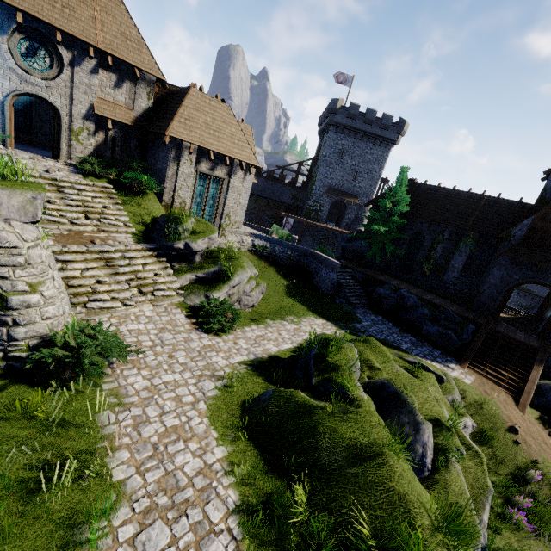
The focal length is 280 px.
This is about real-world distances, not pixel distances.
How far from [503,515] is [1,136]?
982 inches

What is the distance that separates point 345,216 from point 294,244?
2299cm

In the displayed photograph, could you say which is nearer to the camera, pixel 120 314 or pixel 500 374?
pixel 120 314

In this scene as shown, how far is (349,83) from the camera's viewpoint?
130 ft

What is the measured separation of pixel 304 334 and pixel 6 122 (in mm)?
17519

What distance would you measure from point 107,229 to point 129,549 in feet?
38.4

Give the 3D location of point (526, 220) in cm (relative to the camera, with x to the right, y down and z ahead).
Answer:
(1729, -377, 1898)

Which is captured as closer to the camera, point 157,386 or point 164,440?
point 164,440

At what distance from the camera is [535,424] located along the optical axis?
13.8 meters

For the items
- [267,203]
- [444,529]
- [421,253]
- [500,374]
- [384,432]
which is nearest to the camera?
[444,529]

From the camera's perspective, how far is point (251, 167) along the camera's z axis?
23.3 meters

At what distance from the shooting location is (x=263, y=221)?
46.6 m

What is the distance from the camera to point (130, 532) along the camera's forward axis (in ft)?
14.9

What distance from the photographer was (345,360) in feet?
32.4

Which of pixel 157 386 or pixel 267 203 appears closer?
pixel 157 386

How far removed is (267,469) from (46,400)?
17.3 ft

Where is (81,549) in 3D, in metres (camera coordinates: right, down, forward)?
(-2.95, 4.16, 4.18)

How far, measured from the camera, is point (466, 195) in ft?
81.4

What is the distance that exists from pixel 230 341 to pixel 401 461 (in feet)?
23.0

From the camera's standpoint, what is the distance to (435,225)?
25.4 m

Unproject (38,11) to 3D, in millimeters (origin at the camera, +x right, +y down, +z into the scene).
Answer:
(-10546, -11733, 12250)

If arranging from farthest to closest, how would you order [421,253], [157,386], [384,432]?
[421,253]
[157,386]
[384,432]

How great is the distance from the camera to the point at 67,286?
31.1 ft
